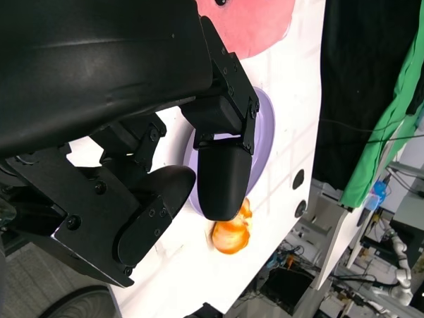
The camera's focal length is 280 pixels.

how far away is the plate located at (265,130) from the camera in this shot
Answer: 46.8 cm
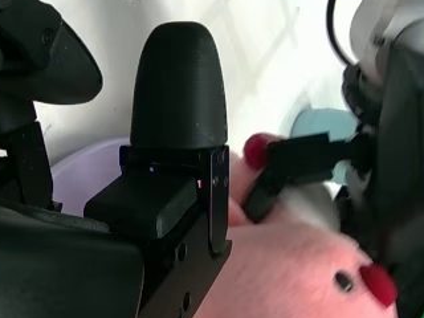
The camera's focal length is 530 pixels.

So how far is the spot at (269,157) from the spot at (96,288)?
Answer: 26.4 cm
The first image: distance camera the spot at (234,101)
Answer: 12.4 cm
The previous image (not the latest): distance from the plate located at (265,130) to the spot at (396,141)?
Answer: 91.7 cm
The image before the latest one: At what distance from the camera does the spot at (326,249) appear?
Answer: 132.2 cm
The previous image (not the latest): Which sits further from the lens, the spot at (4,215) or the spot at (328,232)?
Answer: the spot at (328,232)
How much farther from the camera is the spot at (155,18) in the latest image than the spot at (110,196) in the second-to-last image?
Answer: 29.4 cm
